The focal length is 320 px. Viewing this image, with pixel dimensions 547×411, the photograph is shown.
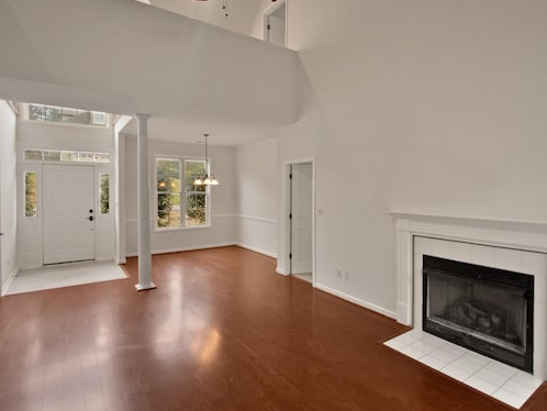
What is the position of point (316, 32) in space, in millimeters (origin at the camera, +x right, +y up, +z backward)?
(703, 2716, -5108)

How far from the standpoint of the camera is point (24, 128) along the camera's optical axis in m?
6.71

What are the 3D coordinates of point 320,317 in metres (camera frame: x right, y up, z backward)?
(0.60, -1.42, -3.98)

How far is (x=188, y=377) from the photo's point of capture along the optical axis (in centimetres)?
273

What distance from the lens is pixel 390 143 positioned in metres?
3.89

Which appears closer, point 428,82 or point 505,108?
point 505,108

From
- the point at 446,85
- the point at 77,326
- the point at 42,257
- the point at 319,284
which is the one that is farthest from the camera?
the point at 42,257

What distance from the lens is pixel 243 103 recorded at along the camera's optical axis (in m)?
4.95

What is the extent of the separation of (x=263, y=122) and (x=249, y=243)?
162 inches

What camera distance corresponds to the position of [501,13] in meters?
2.83

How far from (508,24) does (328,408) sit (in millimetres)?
3561

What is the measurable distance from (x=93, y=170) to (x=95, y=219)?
1.07 meters

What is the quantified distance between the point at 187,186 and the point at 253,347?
6.24 meters

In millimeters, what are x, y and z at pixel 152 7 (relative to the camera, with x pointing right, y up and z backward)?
(-1508, 2486, -4237)

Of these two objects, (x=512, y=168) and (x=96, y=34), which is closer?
(x=512, y=168)

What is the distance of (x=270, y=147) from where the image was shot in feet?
25.8

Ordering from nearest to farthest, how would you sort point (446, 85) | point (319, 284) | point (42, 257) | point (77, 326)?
point (446, 85) → point (77, 326) → point (319, 284) → point (42, 257)

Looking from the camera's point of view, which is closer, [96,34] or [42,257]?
[96,34]

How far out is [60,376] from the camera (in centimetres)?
283

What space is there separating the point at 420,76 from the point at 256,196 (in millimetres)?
5442

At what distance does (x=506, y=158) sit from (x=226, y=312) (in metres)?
3.58

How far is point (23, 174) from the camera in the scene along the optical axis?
6.71 meters

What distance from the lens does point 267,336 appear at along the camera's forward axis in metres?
3.45
